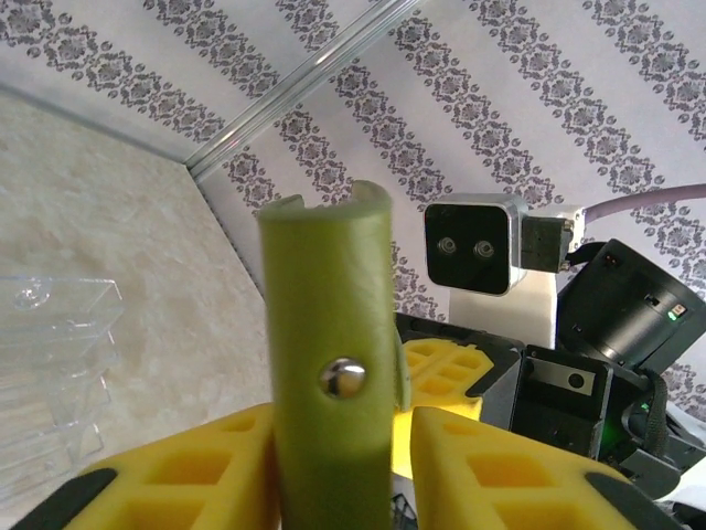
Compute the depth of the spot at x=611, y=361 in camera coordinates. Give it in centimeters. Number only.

23.0

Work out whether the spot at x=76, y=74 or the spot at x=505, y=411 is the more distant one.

spot at x=76, y=74

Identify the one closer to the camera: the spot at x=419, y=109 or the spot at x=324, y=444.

spot at x=324, y=444

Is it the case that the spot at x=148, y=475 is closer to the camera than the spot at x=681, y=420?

Yes.

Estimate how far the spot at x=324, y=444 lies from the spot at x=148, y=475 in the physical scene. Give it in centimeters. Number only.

2.6

